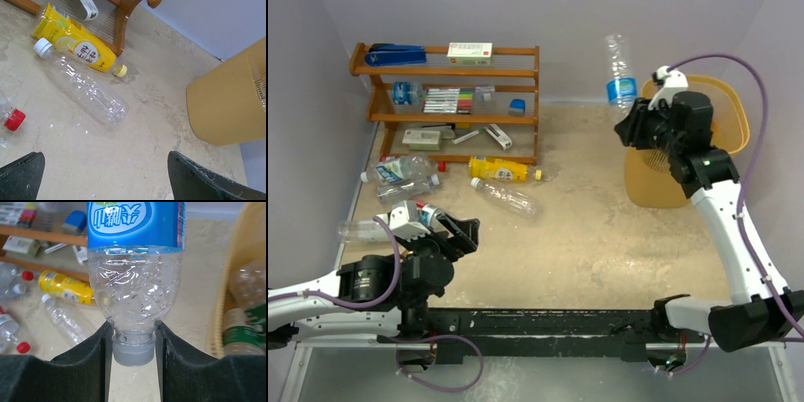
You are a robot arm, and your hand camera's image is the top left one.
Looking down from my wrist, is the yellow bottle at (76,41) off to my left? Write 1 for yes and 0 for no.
1
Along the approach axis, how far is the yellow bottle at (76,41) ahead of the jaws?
around 12.0 inches
